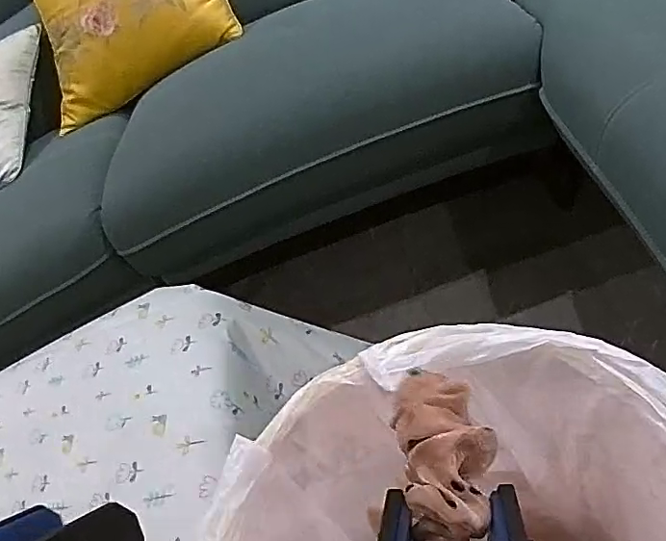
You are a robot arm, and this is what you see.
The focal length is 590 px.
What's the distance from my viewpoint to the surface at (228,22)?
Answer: 106.3 cm.
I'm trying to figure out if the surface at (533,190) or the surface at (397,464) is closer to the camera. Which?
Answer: The surface at (397,464).
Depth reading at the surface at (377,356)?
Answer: 32.5 cm.
